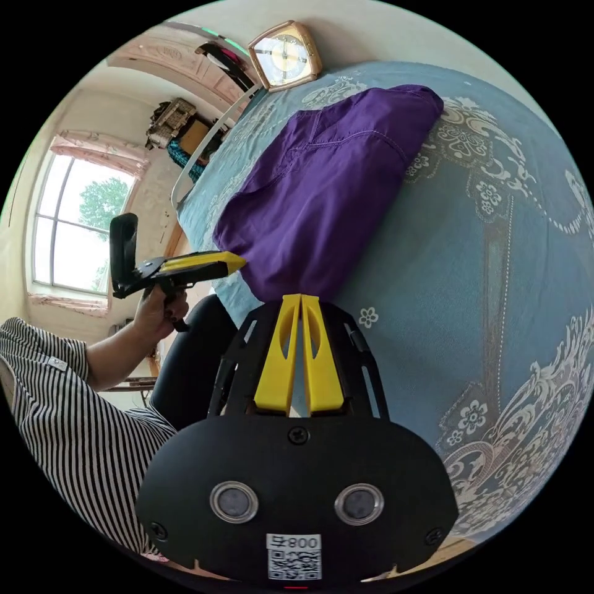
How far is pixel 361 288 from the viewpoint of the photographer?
178 millimetres

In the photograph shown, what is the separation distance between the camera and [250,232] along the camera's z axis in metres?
0.27

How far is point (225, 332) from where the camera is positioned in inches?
12.14

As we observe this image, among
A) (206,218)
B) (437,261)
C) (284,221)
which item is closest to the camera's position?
(437,261)

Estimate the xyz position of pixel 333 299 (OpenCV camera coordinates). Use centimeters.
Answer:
(3.9, -0.1, 19.4)

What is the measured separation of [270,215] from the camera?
255 millimetres

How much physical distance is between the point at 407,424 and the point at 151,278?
0.33 meters

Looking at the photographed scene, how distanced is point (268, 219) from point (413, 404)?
11.98 inches

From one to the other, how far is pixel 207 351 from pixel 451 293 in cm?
38.0

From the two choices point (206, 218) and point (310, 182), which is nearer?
point (310, 182)

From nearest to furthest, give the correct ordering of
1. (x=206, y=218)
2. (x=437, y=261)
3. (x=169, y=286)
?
(x=437, y=261) < (x=169, y=286) < (x=206, y=218)

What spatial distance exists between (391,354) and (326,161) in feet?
0.85

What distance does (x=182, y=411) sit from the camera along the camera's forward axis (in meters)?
0.26

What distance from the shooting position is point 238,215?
28.8cm

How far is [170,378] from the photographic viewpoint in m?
0.28

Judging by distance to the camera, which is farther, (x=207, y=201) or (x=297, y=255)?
(x=207, y=201)

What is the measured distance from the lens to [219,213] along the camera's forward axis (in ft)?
1.29

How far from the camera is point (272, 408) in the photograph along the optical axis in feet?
0.19

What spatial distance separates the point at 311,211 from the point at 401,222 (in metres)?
0.10

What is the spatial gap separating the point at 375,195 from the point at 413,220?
1.94 inches

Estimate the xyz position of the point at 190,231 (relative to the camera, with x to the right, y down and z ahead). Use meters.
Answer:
(-0.381, -0.238, 0.506)

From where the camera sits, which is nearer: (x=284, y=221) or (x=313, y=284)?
(x=313, y=284)

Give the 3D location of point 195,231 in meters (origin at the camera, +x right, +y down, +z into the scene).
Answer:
(-0.333, -0.222, 0.473)
